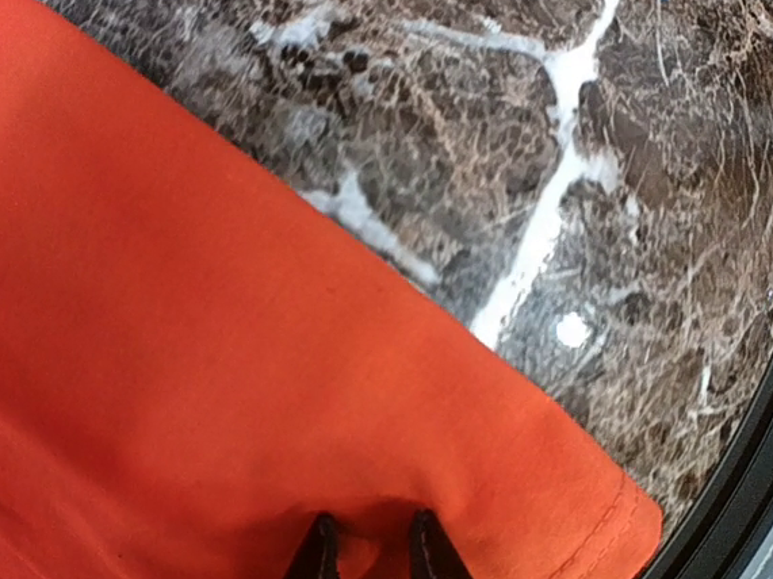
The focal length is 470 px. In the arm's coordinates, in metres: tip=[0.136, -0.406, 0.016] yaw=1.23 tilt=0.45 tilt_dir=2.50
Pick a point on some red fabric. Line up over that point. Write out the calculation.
Red fabric: pixel (188, 369)
Where the gripper would land: (373, 521)
Error right in the image: about -0.036 m
Error up in the image: about 0.038 m
Image right, in the arm's axes = (cos(yaw), sin(yaw)) = (cos(1.23), sin(1.23)) = (0.334, 0.942)
Image up, in the arm's axes = (-sin(yaw), cos(yaw)) = (-0.942, 0.334)
Move = error right * image right + error up * image up = -0.036 * (0.334, 0.942) + 0.038 * (-0.942, 0.334) = (-0.048, -0.021) m
New position = tip + move = (0.136, -0.406) + (-0.048, -0.021) = (0.088, -0.427) m
Length of the move = sqrt((-0.048)^2 + (-0.021)^2) = 0.052 m
Already lined up (within 0.02 m)? 0.052 >= 0.02, so no
